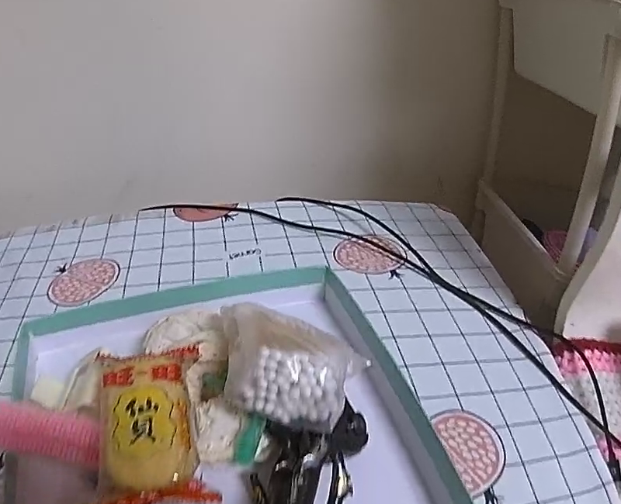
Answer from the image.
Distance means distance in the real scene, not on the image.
- pixel column 502, row 384 distance from pixel column 185, row 66: 43.4 centimetres.
- pixel column 179, row 8 distance from pixel column 544, row 453: 51.2 centimetres.
- pixel column 591, row 341 distance from pixel column 21, row 170: 62.0 centimetres.
